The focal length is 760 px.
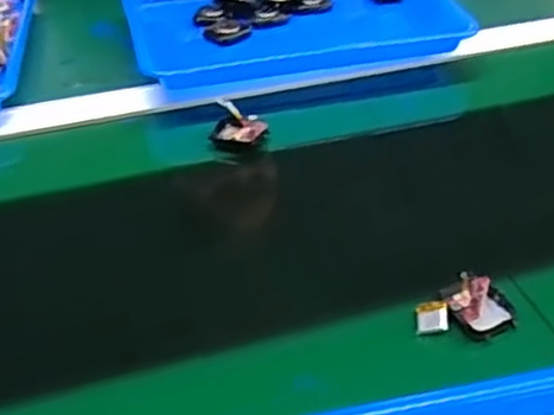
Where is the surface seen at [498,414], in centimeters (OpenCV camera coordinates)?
(12.4, 11.6, 42.6)

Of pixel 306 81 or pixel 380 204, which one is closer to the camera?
pixel 306 81

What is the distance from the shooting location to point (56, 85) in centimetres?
73.2

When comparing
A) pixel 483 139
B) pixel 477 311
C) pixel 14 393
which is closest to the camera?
pixel 477 311

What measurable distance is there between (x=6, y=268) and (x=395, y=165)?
84.9cm

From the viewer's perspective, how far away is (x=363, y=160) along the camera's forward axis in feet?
5.54

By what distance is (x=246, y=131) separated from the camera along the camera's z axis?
0.65 m

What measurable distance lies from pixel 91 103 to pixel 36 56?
16.3 centimetres

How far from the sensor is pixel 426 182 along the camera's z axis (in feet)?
5.59

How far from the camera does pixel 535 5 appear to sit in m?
1.28

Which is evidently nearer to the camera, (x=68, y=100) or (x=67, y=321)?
(x=68, y=100)

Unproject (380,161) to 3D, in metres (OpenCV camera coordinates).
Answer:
(0.231, -0.102, 1.692)

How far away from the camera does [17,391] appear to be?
1317 mm

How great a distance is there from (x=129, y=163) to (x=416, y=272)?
116.0 centimetres

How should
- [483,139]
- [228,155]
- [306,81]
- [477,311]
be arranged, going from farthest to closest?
1. [483,139]
2. [306,81]
3. [228,155]
4. [477,311]

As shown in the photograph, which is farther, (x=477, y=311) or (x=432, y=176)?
(x=432, y=176)

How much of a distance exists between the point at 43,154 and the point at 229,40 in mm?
212

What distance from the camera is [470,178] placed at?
65.68 inches

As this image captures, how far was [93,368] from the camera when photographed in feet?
4.63

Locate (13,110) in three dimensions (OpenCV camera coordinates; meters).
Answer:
(-0.240, -0.088, 0.687)

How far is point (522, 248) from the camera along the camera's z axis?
167.7 cm

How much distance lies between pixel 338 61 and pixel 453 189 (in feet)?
3.29
